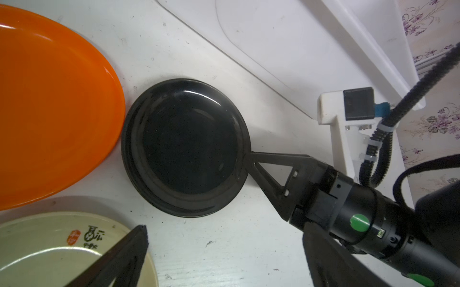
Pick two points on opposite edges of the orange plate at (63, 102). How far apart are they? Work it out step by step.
Physical size ~ 13.6 cm
Edge pixels: (62, 25), (62, 190)
Size in the image = 190 - 25 = 165 px
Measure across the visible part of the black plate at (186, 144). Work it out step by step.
Physical size ~ 14.4 cm
Edge pixels: (176, 215), (194, 80)
Size in the image = sqrt((194 - 176)**2 + (215 - 80)**2) = 136 px
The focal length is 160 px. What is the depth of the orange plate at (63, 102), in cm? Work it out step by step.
Distance from the camera = focal length * physical size / size in the image = 160 * 13.6 / 165 = 13.2 cm
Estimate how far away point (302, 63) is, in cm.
22.2
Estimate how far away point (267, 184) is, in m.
0.180
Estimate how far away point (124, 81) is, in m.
0.178
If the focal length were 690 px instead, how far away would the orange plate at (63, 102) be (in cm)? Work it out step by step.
Distance from the camera = focal length * physical size / size in the image = 690 * 13.6 / 165 = 56.9 cm
